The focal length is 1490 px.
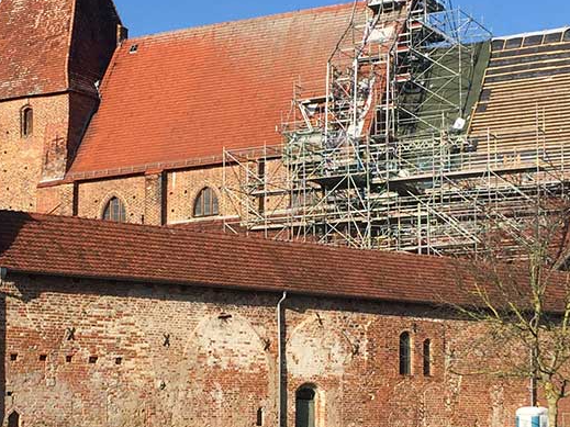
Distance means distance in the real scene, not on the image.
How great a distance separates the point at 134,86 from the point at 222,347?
95.3ft

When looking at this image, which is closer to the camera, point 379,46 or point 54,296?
point 54,296

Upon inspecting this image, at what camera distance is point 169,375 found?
34.0 m

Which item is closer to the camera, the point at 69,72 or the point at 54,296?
the point at 54,296

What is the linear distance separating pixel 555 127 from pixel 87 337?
79.0 ft

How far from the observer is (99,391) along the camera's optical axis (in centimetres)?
3302

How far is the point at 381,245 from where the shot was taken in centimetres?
4960

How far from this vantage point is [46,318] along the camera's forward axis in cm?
3271

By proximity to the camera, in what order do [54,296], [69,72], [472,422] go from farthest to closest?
[69,72]
[472,422]
[54,296]

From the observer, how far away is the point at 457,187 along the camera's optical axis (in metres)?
49.9

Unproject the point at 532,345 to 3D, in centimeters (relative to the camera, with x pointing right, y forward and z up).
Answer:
(571, 3439, -305)

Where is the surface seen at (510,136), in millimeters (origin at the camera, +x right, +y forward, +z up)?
(7917, 52219, 2702)

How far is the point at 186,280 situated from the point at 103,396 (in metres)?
3.35

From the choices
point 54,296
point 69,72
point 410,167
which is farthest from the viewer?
point 69,72

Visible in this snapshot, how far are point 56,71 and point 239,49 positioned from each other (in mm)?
7711

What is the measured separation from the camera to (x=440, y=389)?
3838cm

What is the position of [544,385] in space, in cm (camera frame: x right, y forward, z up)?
(575, 3302, -383)

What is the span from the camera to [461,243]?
156 ft

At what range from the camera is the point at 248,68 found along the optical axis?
59.7m

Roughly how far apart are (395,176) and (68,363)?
66.6 ft

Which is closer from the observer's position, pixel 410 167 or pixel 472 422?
pixel 472 422

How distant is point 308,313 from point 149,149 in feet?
76.8

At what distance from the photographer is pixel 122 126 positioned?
199ft
